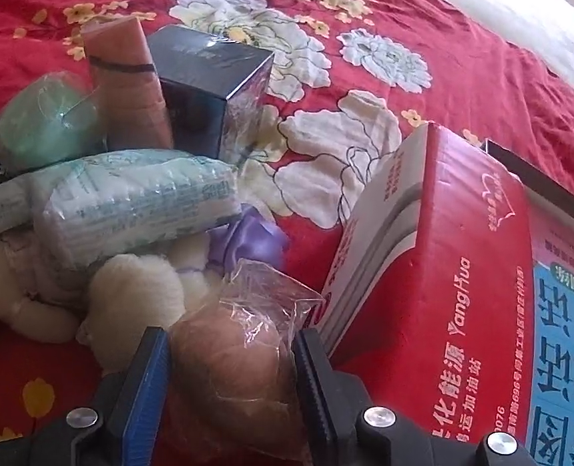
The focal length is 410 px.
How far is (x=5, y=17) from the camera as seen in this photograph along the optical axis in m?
0.28

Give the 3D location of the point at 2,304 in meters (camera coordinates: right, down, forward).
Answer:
(-0.118, 0.031, 0.142)

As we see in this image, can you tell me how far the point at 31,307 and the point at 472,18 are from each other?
726mm

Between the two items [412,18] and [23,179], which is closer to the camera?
[23,179]

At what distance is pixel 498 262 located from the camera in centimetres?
14.4

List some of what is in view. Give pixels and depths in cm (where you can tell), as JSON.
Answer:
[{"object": "tissue pack", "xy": [137, 202], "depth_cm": 13.2}, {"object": "pink towel roll", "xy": [129, 89], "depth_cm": 16.7}, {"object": "red carton", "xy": [457, 282], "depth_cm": 13.2}, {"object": "clear bag", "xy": [235, 368]}, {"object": "dark box", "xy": [209, 89], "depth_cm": 18.7}]

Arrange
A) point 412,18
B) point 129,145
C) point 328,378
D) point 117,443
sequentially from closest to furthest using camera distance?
point 117,443, point 328,378, point 129,145, point 412,18

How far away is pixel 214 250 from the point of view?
16.3 cm

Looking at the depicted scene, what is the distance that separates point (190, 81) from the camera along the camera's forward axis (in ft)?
0.62

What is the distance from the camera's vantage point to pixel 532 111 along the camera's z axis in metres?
0.42

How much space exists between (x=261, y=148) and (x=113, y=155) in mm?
133

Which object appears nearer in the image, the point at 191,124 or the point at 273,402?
the point at 273,402

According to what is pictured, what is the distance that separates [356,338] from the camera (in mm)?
128

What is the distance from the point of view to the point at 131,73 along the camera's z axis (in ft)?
0.54

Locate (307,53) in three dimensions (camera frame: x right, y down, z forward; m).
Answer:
(0.022, -0.162, 0.348)

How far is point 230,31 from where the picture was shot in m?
0.33

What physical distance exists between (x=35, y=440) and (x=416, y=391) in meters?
0.10

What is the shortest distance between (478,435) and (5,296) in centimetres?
18.4
